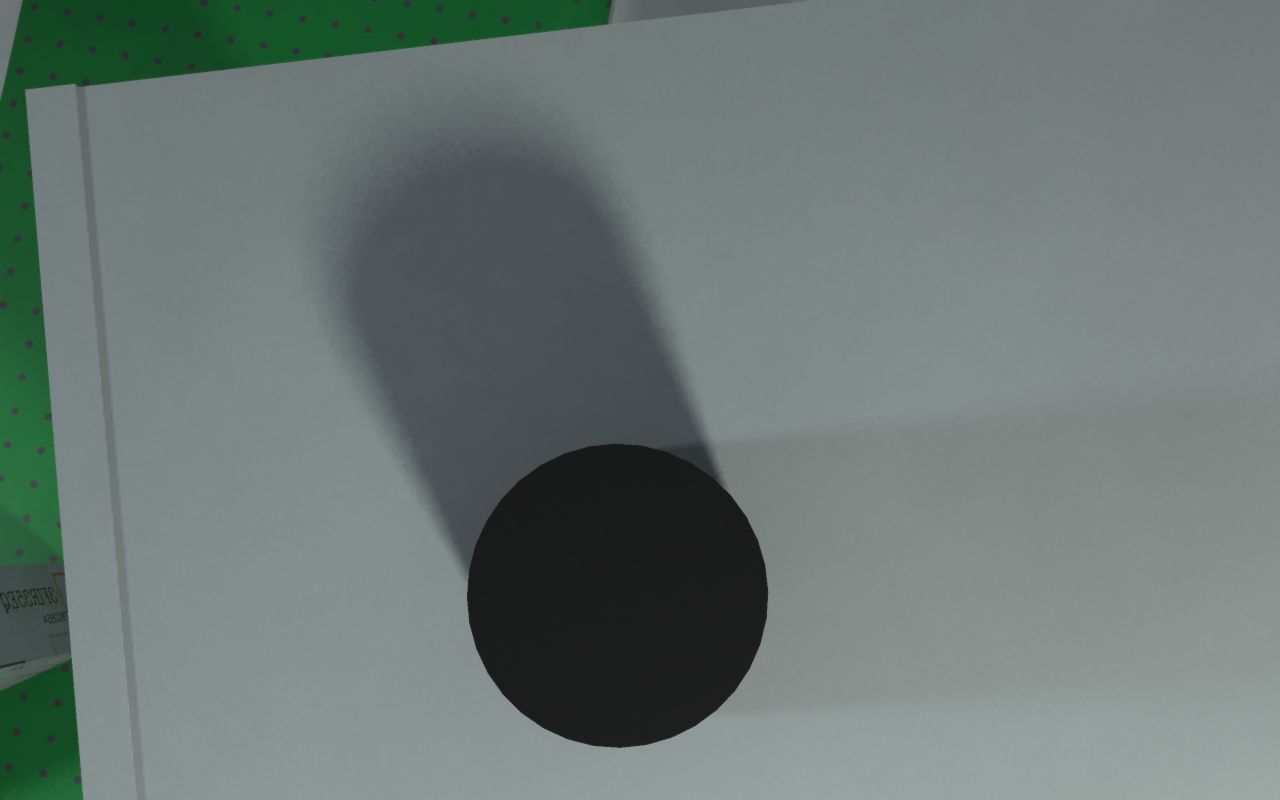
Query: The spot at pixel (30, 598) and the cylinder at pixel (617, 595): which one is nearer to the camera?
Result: the cylinder at pixel (617, 595)
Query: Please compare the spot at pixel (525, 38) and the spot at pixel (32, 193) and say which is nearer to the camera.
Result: the spot at pixel (525, 38)
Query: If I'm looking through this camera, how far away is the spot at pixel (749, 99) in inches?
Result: 9.5 inches
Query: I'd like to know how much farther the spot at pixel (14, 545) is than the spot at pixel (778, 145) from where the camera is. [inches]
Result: 12.3 inches
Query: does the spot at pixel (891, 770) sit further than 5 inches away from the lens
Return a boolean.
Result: true
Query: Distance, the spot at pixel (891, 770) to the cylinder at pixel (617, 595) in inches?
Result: 2.5 inches
